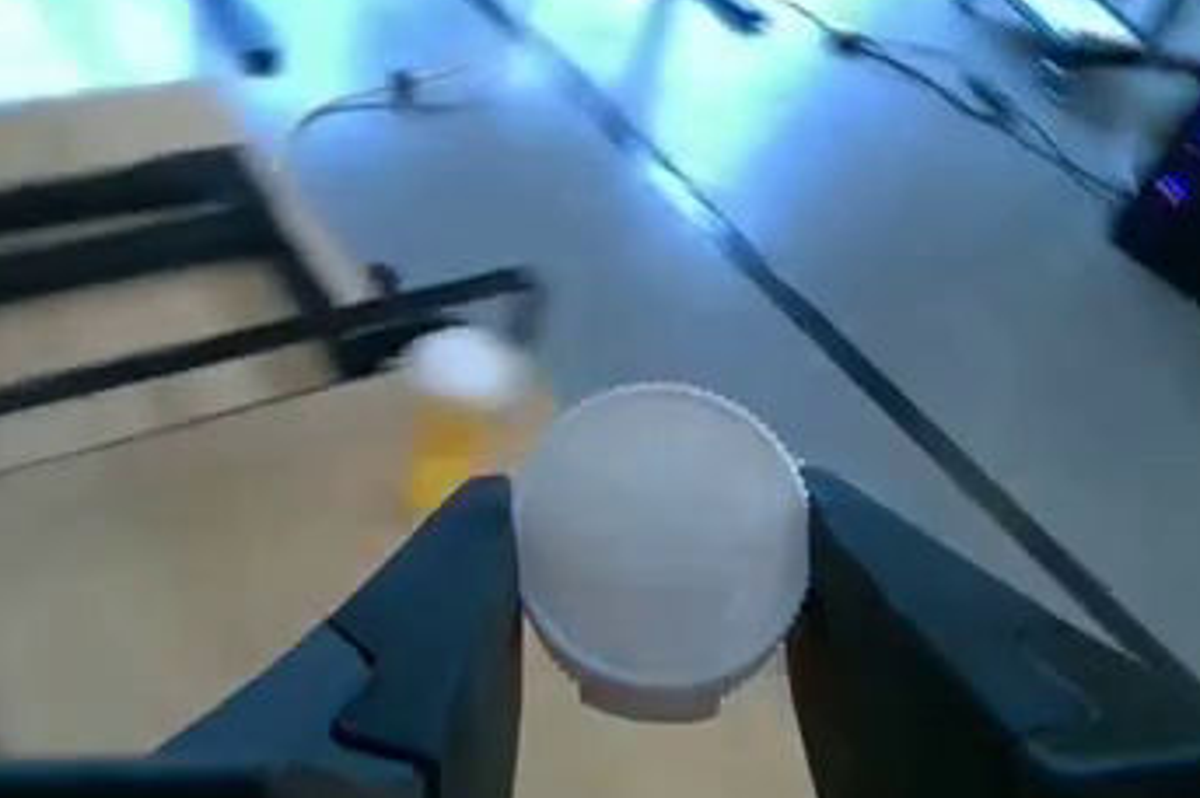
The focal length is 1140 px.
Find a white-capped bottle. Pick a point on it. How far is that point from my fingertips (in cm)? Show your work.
Where the fingertips would meet: pixel (659, 522), depth ≈ 10.9 cm
White-capped bottle: pixel (662, 547), depth ≈ 9.5 cm
Forward = object depth - fingertip depth = 9.5 - 10.9 = -1.4 cm
Right of the fingertips ≈ -0.1 cm
Down from the fingertips ≈ 0.0 cm
Distance = sqrt(forward^2 + right^2 + down^2) = sqrt((-1.4)^2 + (-0.1)^2 + 0.0^2) = 1.4 cm
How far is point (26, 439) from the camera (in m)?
0.509
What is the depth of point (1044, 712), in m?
0.063
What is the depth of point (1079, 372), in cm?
221.9
